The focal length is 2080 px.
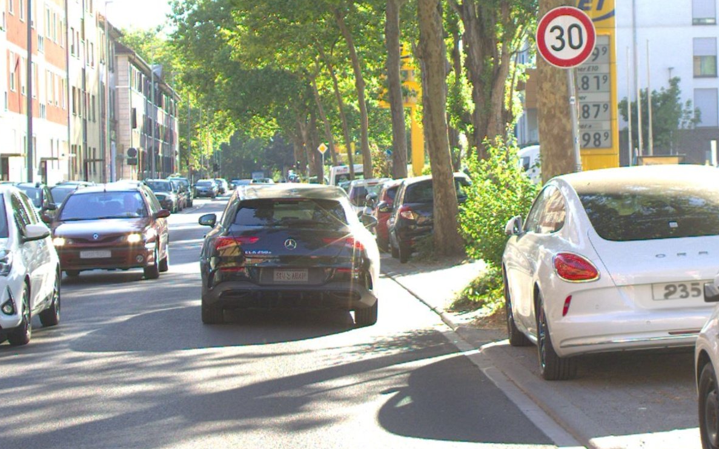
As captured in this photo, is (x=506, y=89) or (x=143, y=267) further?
(x=506, y=89)

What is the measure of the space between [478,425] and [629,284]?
171cm

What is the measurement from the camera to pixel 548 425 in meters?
13.4

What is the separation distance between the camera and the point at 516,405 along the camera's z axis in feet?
47.8

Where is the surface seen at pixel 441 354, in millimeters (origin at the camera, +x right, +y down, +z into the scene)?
(727, 1143, 18396)

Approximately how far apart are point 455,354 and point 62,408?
494 centimetres

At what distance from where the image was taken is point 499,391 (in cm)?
1547

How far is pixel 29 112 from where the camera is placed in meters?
73.0

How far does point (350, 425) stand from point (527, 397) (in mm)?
2171

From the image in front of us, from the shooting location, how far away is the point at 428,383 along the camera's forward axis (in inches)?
628

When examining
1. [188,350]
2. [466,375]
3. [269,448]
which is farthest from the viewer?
[188,350]

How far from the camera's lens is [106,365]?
17.4 m

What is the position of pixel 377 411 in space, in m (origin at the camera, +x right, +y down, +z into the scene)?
(0.12, 1.26, 14.08)

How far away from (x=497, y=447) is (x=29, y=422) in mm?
3197

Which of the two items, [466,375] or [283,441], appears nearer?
[283,441]

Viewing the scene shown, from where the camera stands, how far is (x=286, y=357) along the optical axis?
18055mm

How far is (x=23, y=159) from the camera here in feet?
231

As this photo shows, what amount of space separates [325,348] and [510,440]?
636 centimetres

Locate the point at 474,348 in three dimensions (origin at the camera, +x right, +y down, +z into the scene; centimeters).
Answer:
(107, 115, 1935)

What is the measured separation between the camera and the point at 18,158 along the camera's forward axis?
227 feet

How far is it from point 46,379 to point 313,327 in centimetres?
595

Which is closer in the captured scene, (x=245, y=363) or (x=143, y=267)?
(x=245, y=363)

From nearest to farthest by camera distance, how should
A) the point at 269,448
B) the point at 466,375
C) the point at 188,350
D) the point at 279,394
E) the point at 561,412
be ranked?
the point at 269,448, the point at 561,412, the point at 279,394, the point at 466,375, the point at 188,350
